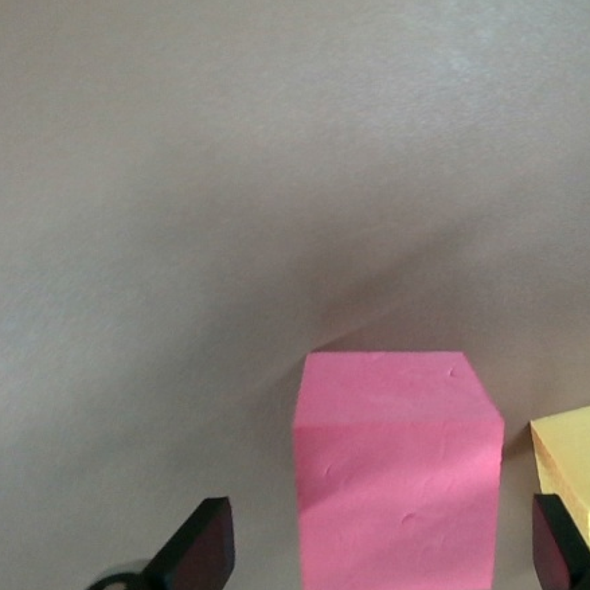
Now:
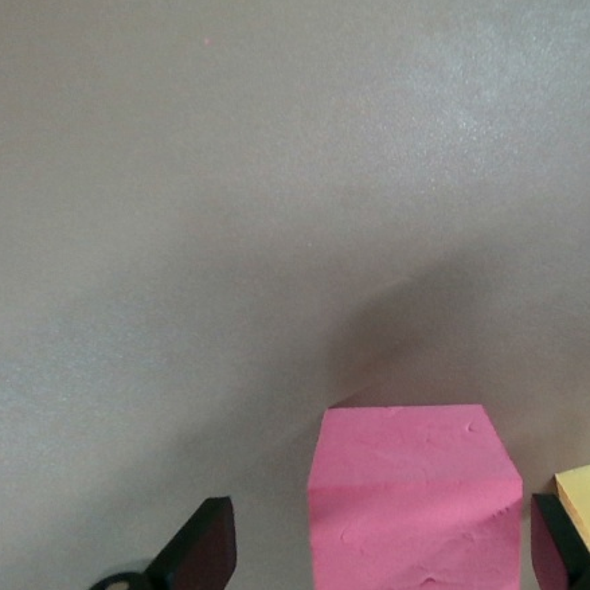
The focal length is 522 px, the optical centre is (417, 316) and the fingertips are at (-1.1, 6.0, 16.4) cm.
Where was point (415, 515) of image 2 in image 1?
[399, 454]
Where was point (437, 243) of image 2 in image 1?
[425, 188]
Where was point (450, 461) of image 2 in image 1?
[434, 404]
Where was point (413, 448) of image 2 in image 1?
[396, 391]
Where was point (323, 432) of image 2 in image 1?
[306, 375]
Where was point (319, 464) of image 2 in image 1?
[303, 405]
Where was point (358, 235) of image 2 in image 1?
[344, 177]
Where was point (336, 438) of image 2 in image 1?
[320, 381]
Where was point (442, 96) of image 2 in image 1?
[436, 33]
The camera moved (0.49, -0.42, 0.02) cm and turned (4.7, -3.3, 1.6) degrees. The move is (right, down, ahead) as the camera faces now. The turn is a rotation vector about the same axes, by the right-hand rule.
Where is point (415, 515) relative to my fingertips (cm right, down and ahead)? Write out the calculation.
Match in image 1: (399, 454)
Lens distortion: small
With the camera's turn undone = (399, 454) rotated by (-4.7, 3.3, -1.6) degrees = (434, 501)
Disparity in x = 434 - 415 = 19 px
Pixels from centre = 434 - 417 = 17 px
Depth = (focal length × move right - pixels from centre × move ahead) / disparity = (522 × 0.49 - 17 × 0.02) / 19 = (255.78 - 0.34) / 19 = 255.44 / 19 = 13.4 cm
Right of the camera = (x - centre x) × depth / focal length = (415 - 417) × 13.4 / 522 = -0.1 cm
Down from the camera = (y - centre y) × depth / focal length = (515 - 316) × 13.4 / 522 = 5.1 cm
From the fingertips = (right, down, depth) - fingertips = (-0.1, 5.1, 13.4) - (-1.1, 6.0, 16.4) = (1.0, -0.9, -3.0) cm
If I closed now, would that point be between the fingertips? maybe
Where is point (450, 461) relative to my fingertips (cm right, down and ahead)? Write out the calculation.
Match in image 1: (434, 404)
Lens distortion: small
With the camera's turn undone = (434, 404) rotated by (-4.7, 3.3, -1.6) degrees = (468, 448)
Disparity in x = 468 - 450 = 18 px
Pixels from centre = 468 - 417 = 51 px
Depth = (focal length × move right - pixels from centre × move ahead) / disparity = (522 × 0.49 - 51 × 0.02) / 18 = (255.78 - 1.02) / 18 = 254.76 / 18 = 14.2 cm
Right of the camera = (x - centre x) × depth / focal length = (450 - 417) × 14.2 / 522 = 0.9 cm
Down from the camera = (y - centre y) × depth / focal length = (461 - 316) × 14.2 / 522 = 3.9 cm
From the fingertips = (right, down, depth) - fingertips = (0.9, 3.9, 14.2) - (-1.1, 6.0, 16.4) = (2.0, -2.1, -2.2) cm
If I closed now, would that point be between the fingertips? no
